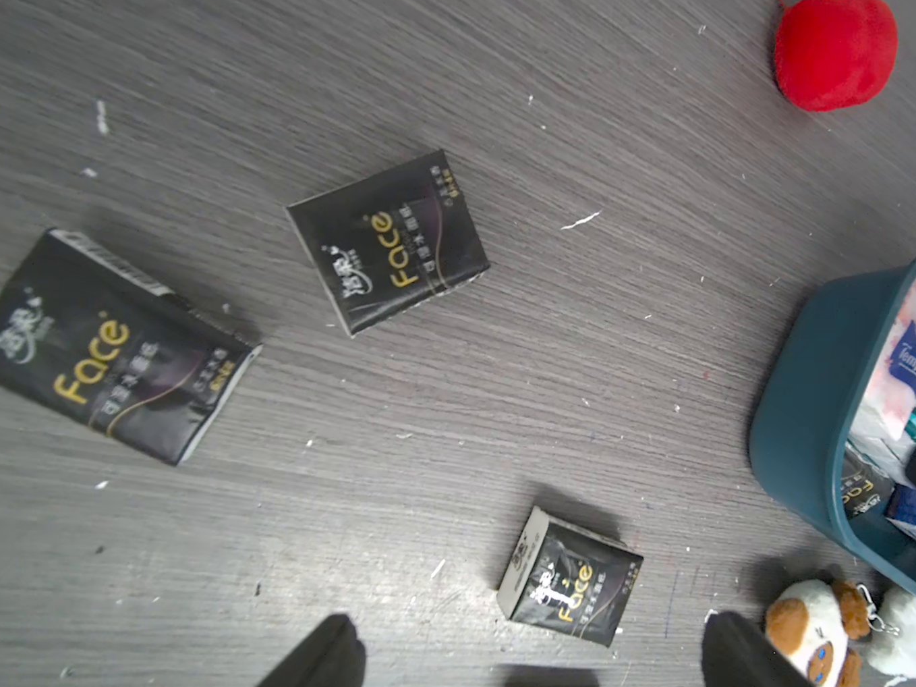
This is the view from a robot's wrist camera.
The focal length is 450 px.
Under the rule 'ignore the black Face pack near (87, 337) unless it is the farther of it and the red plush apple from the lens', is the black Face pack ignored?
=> Yes.
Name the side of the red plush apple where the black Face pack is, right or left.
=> Left.
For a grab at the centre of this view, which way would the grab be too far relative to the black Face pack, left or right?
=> Right.
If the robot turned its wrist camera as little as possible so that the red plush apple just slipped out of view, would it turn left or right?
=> Left.
